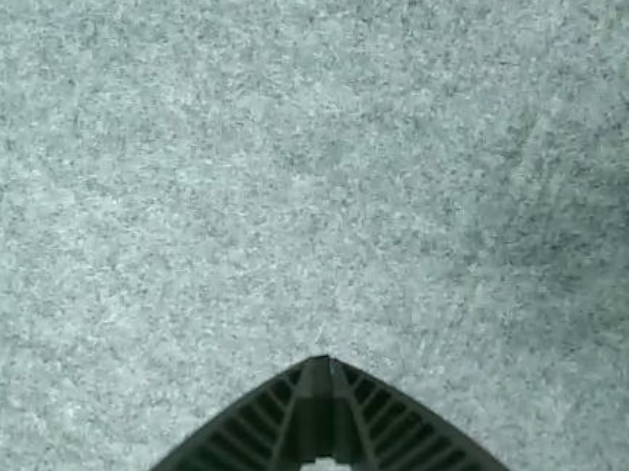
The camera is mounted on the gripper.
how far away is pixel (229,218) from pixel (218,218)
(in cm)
They're about 0.4 cm apart.

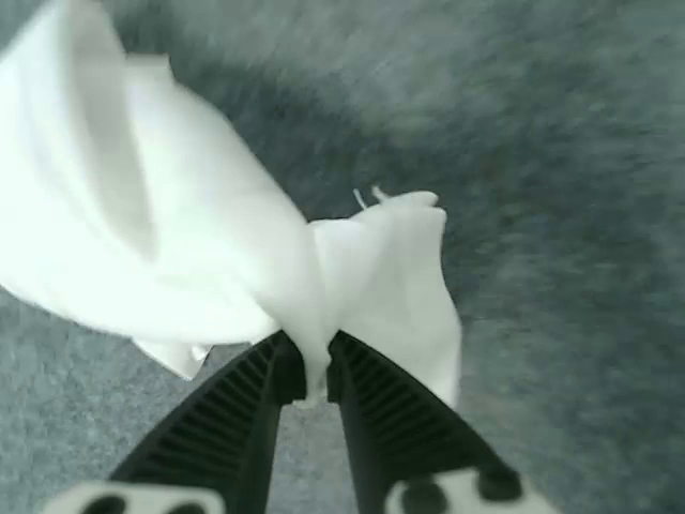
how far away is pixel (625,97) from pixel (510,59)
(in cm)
They're about 4.9 cm apart.

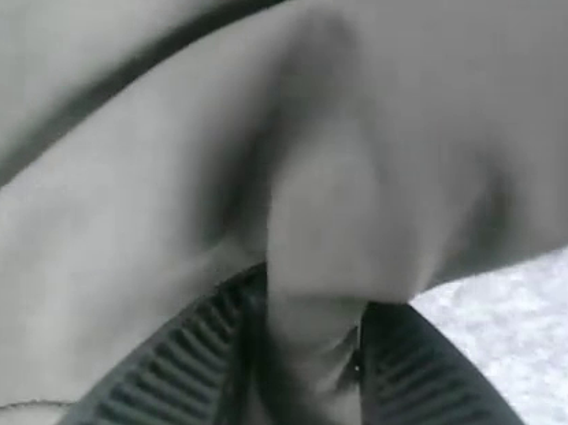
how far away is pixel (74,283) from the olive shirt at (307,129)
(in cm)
They're about 6.7 cm apart.

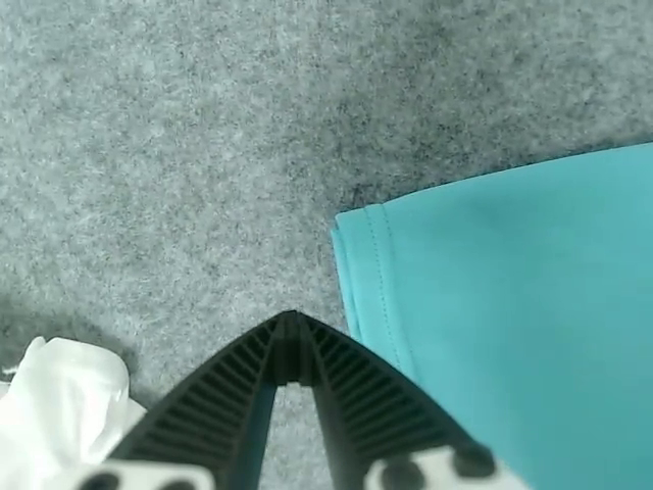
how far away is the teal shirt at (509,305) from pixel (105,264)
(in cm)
They're about 17.3 cm apart.

